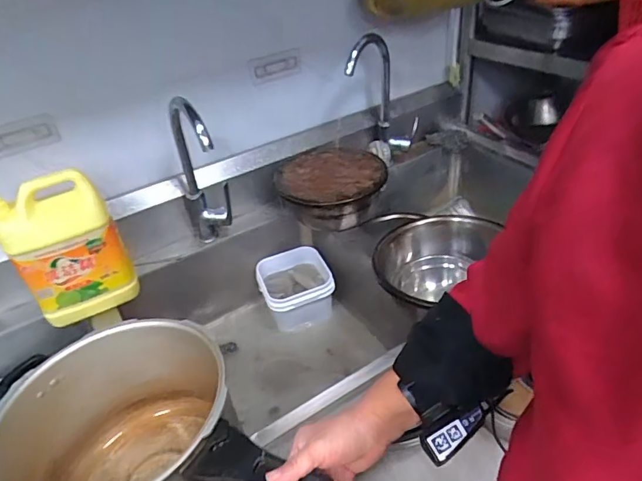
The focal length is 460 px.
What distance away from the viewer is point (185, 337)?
0.67 m

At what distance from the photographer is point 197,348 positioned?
684 millimetres

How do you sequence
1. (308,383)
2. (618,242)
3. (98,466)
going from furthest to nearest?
(308,383) → (98,466) → (618,242)

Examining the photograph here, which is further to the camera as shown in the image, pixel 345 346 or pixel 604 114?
pixel 345 346

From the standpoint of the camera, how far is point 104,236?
2.862 feet

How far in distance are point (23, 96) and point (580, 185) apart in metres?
0.96

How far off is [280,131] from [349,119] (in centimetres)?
20.7

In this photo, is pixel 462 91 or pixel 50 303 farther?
pixel 462 91

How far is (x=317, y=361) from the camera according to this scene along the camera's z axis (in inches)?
44.23

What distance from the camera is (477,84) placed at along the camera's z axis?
153.7cm

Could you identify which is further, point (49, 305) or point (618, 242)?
point (49, 305)

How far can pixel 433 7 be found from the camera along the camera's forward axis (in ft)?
3.58

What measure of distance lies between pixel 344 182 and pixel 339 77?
0.37 metres

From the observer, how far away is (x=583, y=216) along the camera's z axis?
0.729 feet

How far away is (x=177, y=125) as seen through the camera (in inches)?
37.80

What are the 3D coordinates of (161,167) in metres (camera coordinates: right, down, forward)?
(-0.395, -0.180, 1.127)

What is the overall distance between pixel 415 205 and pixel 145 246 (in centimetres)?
85.7

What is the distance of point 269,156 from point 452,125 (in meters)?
0.68

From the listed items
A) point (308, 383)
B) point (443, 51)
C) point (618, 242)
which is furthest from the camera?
point (443, 51)

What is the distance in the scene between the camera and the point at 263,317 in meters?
1.25

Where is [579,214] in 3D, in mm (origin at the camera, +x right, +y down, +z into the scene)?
(127, -13, 224)

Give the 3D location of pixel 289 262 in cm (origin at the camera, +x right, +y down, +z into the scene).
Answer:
(-8.7, 6.1, 125.9)

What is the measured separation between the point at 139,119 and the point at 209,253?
35.0 centimetres
